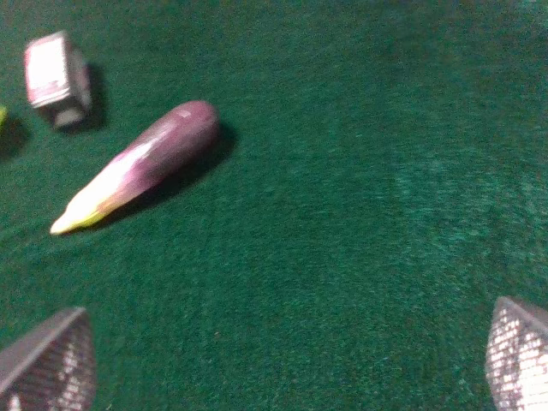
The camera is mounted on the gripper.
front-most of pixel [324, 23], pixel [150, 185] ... pixel [150, 185]
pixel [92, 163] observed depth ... 49.5 centimeters
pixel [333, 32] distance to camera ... 55.6 centimeters
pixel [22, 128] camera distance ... 51.5 centimeters
